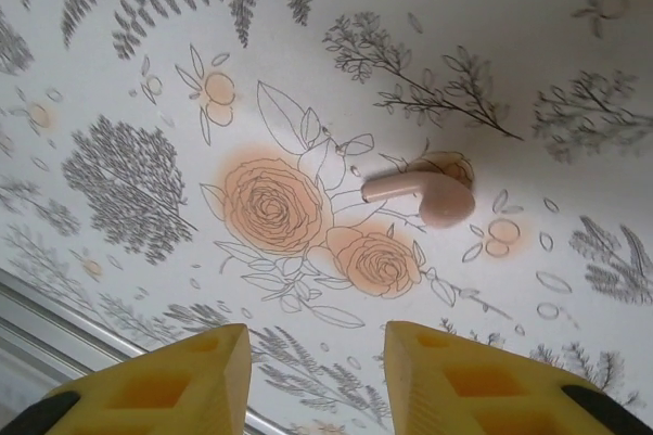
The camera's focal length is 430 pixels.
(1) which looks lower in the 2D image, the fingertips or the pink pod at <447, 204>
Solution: The fingertips are lower in the 2D image.
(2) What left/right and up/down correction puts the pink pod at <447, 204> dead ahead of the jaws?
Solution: Shift it 3.9cm right and 1.3cm up.
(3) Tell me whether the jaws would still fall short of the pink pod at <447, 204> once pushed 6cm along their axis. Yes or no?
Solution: no
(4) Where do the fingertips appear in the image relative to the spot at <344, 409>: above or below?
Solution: The fingertips appear above the spot at <344, 409> in the image.
